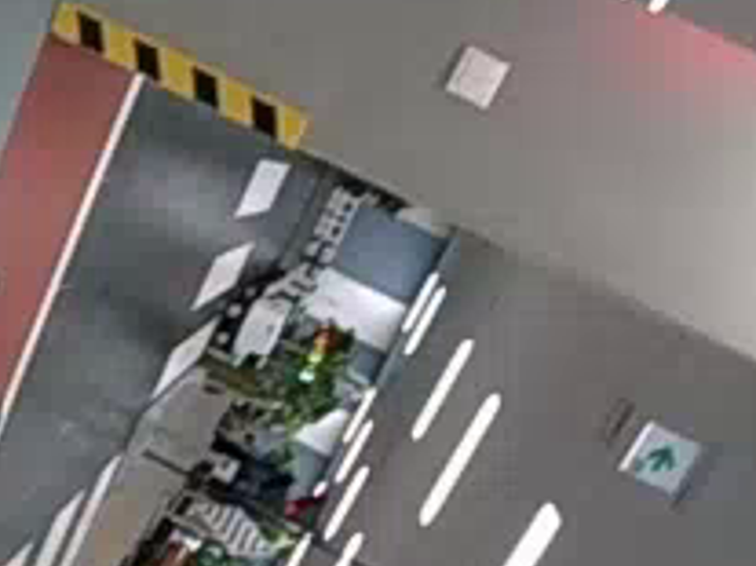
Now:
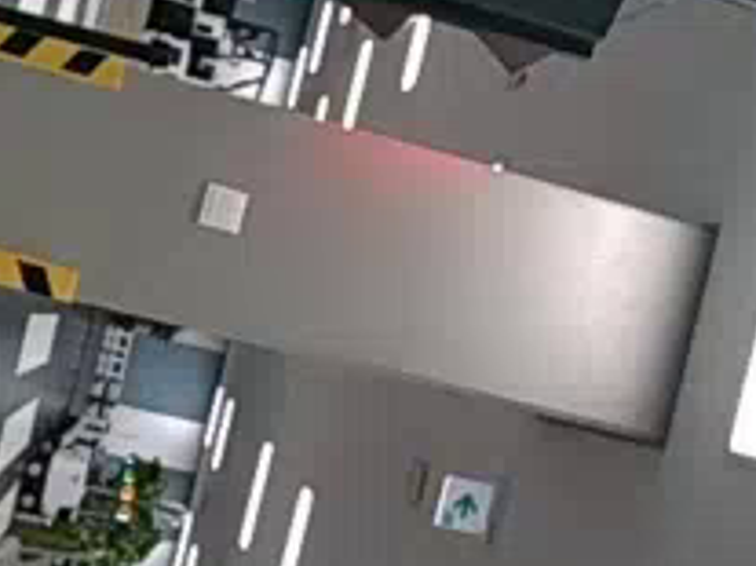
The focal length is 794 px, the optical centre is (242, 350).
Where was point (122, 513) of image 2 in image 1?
[307, 372]
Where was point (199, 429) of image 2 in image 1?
[402, 310]
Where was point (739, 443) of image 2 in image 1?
out of view
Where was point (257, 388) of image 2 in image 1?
[472, 283]
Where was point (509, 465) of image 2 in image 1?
[725, 431]
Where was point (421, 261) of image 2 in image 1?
[694, 178]
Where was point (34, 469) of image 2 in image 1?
[234, 310]
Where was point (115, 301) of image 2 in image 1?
[339, 156]
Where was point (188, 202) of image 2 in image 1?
[440, 63]
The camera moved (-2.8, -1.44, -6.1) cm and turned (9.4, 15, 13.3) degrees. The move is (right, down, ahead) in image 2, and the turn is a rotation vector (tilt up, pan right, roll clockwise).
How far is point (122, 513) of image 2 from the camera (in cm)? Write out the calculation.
Same point in image 1: (307, 372)
Lens distortion: small
With the camera's turn undone = (307, 372) rotated by (-9.4, -15, -13.3) degrees = (117, 513)
Parallax in x = 117 - 122 = -5 px, too small to triangulate
Depth ≈ 654.5 cm
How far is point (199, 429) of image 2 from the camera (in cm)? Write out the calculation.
Same point in image 1: (402, 310)
Lens distortion: small
With the camera's turn undone = (402, 310) rotated by (-9.4, -15, -13.3) degrees = (195, 428)
Parallax in x = 195 - 199 = -4 px, too small to triangulate
Depth ≈ 660.7 cm
